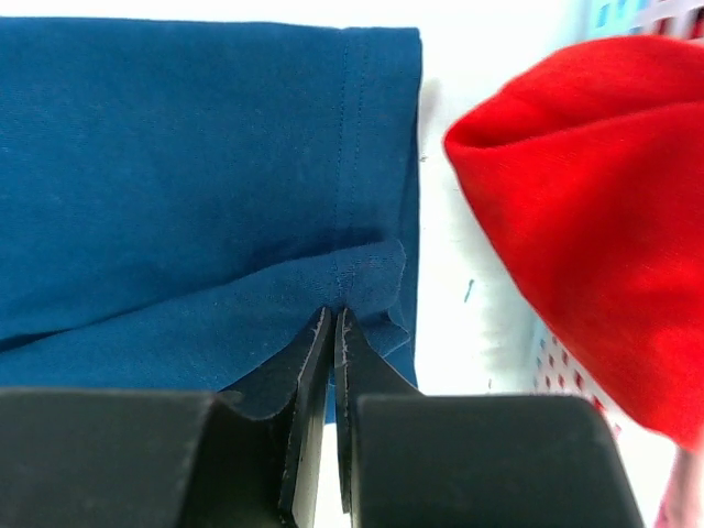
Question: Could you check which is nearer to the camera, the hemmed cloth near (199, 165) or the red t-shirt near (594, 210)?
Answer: red t-shirt

